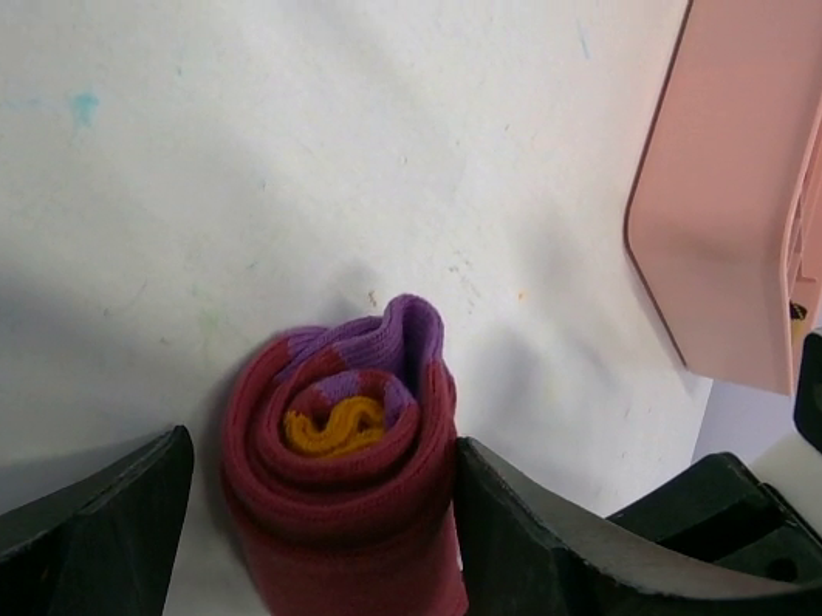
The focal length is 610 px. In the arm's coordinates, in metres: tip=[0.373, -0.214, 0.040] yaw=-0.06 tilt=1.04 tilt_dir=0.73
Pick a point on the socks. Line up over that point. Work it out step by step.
Socks: at (338, 511)
Where the gripper would land: (318, 447)
Gap right in the image ~ -0.008 m (as if seen from straight overhead; perspective puts the point's pixel right of the landing spot)
Gap up in the image ~ -0.010 m
Image right, in the arm's axes = (cos(yaw), sin(yaw)) = (cos(-0.06), sin(-0.06)) = (0.998, -0.060)
Image up, in the arm's axes = (-sin(yaw), cos(yaw)) = (0.060, 0.998)
Move = gap right * image right + gap up * image up = -0.008 * (0.998, -0.060) + (-0.010) * (0.060, 0.998) = (-0.009, -0.010) m
Goal = tip + move = (0.373, -0.214) + (-0.009, -0.010) = (0.364, -0.224) m
Length of the move = sqrt((-0.009)**2 + (-0.010)**2) = 0.013 m
Lined up before moving (within 0.02 m)? 0.013 < 0.02, so yes
